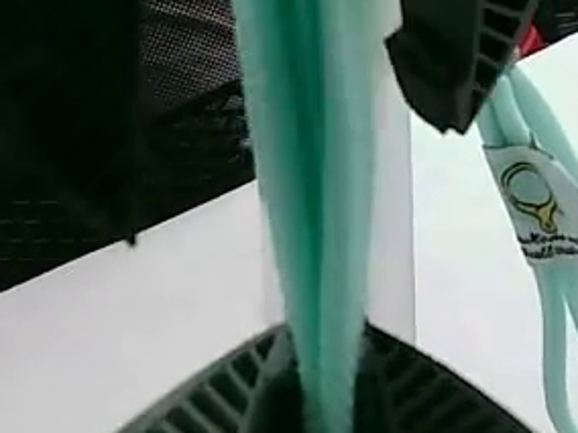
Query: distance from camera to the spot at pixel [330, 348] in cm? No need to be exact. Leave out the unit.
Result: 13
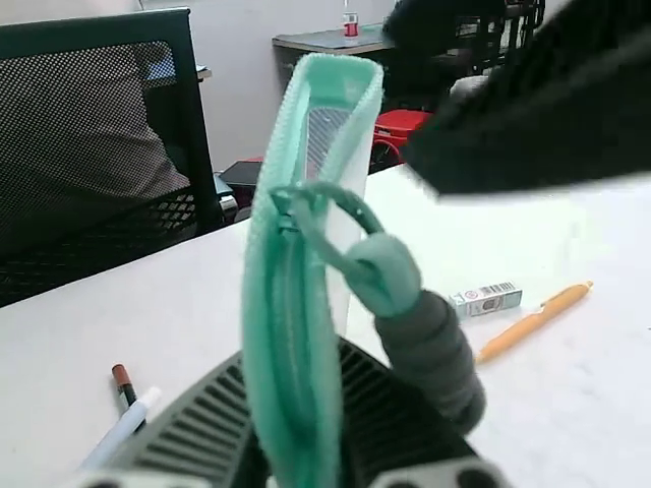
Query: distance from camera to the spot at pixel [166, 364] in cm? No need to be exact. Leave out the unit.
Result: 35
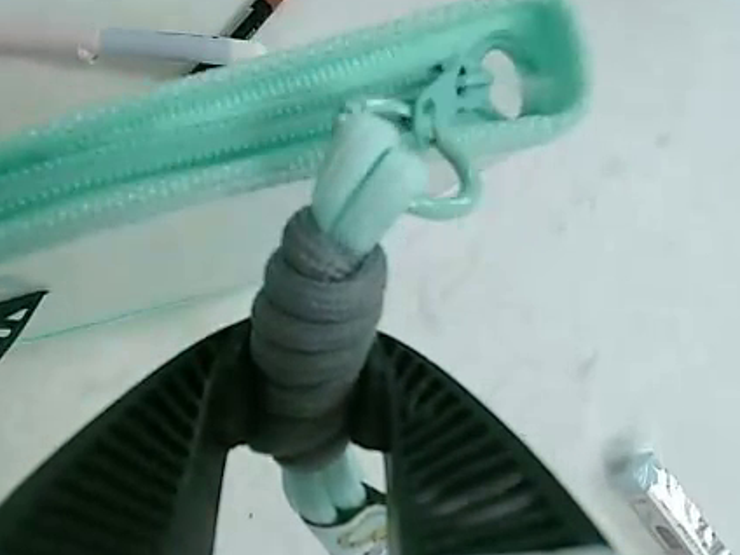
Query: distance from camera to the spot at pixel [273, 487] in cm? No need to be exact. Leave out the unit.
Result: 32
